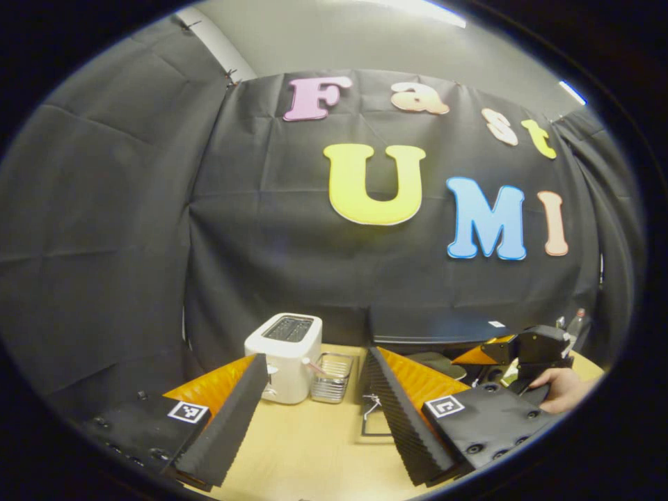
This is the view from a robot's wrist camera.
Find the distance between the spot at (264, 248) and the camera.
73.2 cm
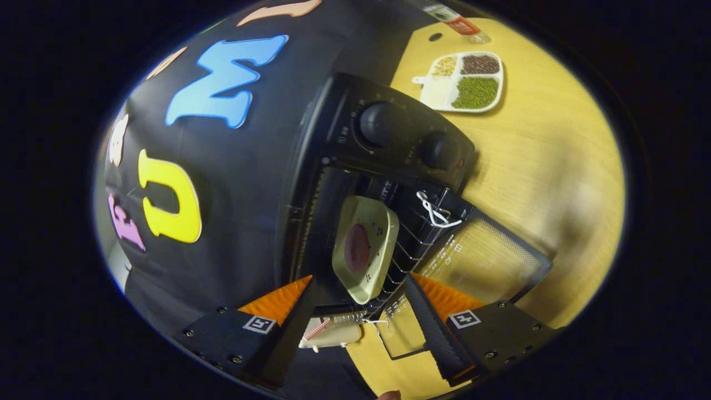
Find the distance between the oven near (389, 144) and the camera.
12.6 cm
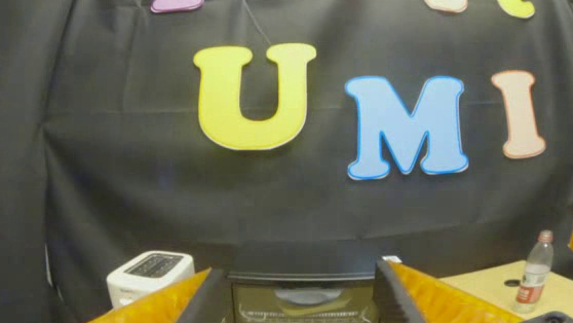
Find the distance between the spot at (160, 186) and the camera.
90.0 cm
